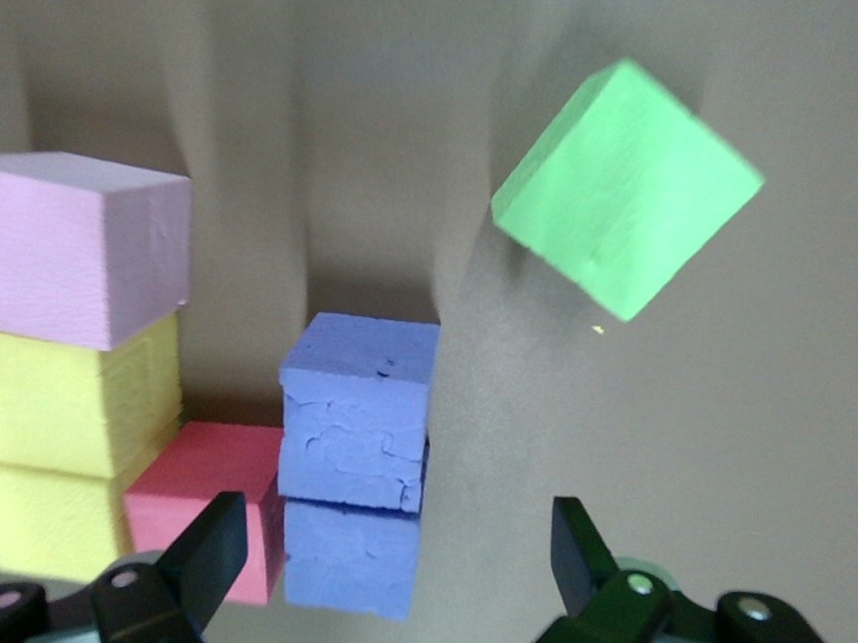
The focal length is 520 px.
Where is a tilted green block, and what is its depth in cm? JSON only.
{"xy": [624, 188], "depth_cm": 16.2}
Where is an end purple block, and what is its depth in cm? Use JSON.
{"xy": [362, 409], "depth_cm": 18.1}
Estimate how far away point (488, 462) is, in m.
0.27
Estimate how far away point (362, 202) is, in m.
0.23
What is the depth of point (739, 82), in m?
0.20
